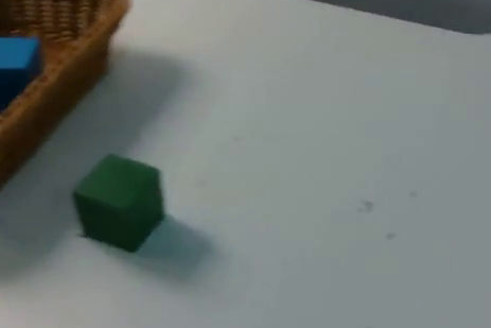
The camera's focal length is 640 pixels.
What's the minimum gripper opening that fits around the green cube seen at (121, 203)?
78 millimeters
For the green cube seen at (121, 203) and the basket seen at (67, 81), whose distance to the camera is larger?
the basket
